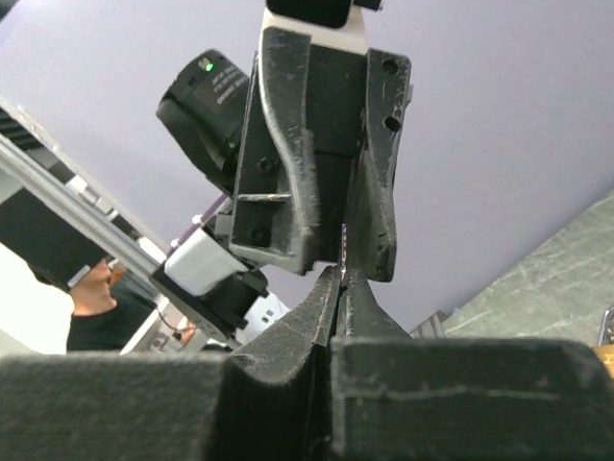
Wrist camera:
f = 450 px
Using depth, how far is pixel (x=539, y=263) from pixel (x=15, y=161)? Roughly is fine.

Approximately 87 centimetres.

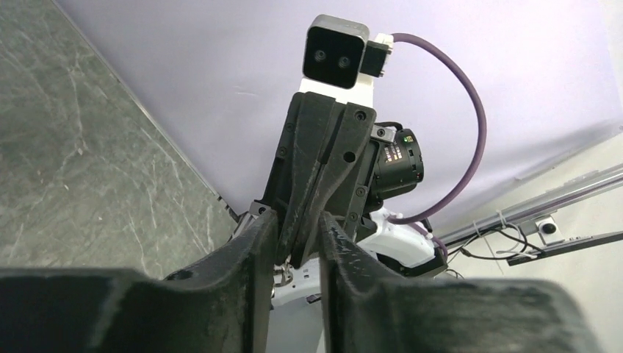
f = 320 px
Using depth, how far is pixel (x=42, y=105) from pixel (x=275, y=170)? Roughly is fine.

Approximately 51 centimetres.

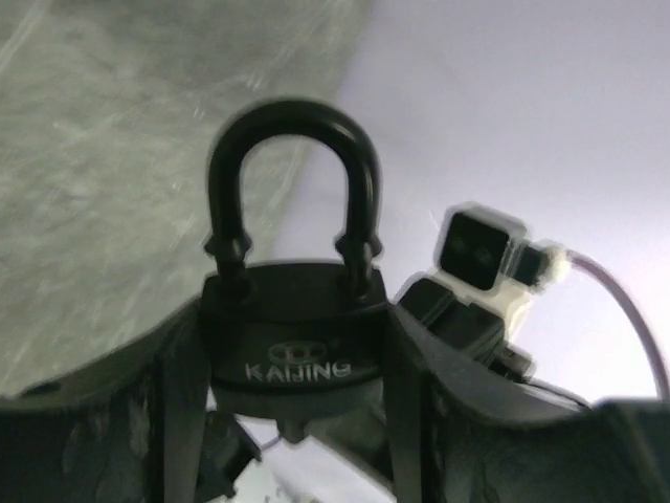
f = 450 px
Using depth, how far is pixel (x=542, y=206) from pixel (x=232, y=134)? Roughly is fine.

Approximately 58 centimetres.

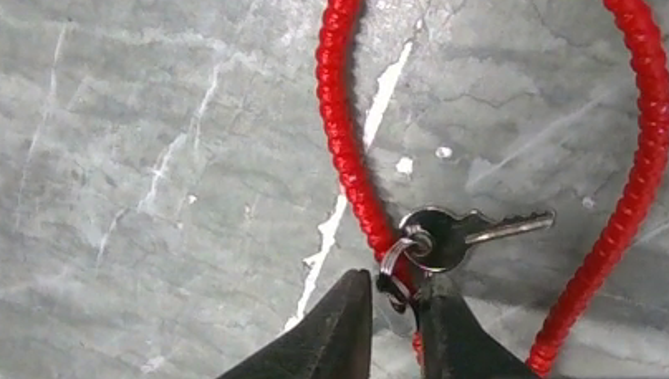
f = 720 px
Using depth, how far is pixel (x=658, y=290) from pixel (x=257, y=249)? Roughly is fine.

Approximately 9 centimetres.

